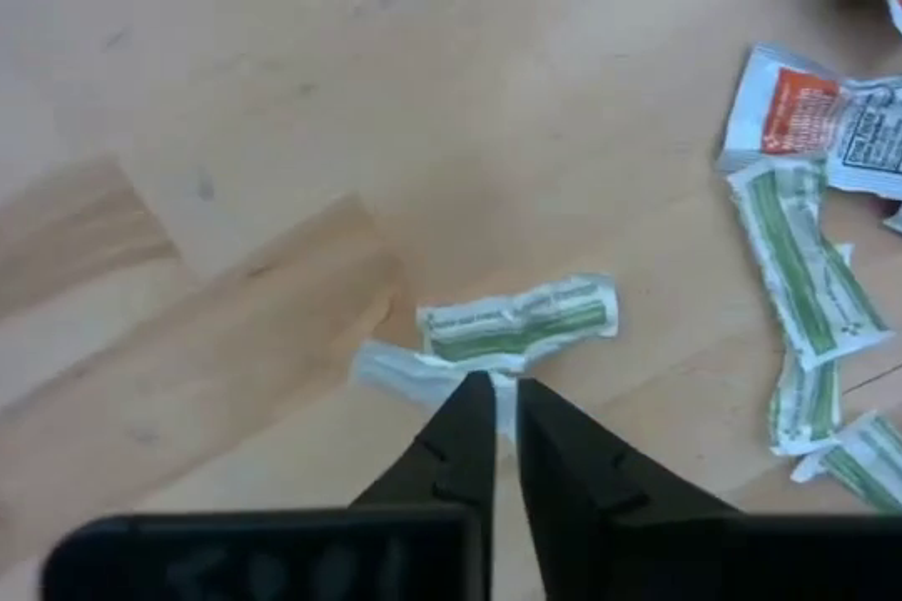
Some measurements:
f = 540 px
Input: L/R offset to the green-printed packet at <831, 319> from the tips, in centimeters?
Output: Estimate: 9 cm right.
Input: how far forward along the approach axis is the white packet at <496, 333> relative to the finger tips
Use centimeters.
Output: About 4 cm.
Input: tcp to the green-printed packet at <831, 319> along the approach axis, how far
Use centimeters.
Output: 4 cm more.
